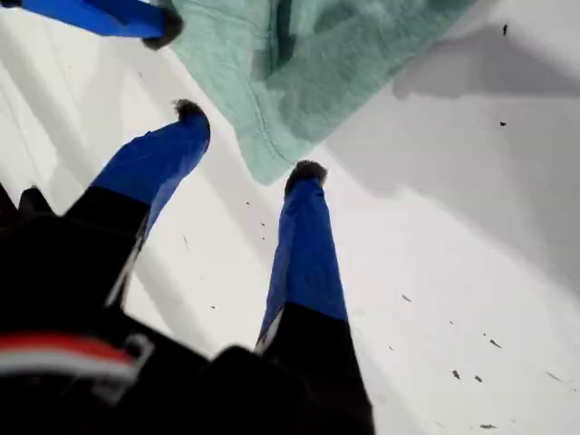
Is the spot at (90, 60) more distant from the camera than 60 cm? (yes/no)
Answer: no
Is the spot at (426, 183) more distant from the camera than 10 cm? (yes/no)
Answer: yes
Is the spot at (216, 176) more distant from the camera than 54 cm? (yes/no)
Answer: no
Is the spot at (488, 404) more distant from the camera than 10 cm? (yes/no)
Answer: yes
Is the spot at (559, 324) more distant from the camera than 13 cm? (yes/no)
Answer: yes
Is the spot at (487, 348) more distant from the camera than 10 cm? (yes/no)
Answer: yes
